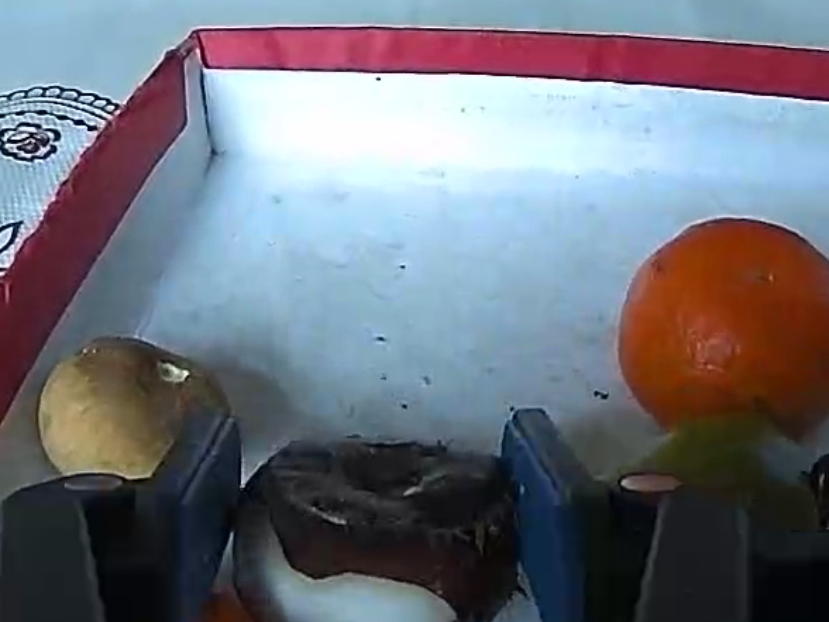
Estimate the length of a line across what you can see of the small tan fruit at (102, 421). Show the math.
Real span ≈ 2.9 cm
Opposite edges: (51, 464), (181, 357)
Apparent span = sqrt((181 - 51)^2 + (464 - 357)^2) = 168 px
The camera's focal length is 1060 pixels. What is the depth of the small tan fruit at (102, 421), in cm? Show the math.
Distance = focal length * real span / apparent span = 1060 * 2.9 / 168 = 18.3 cm
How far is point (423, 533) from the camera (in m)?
0.13
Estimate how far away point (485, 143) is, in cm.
25.5
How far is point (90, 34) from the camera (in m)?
0.34
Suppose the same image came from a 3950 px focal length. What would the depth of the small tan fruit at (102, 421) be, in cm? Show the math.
Distance = focal length * real span / apparent span = 3950 * 2.9 / 168 = 68.2 cm
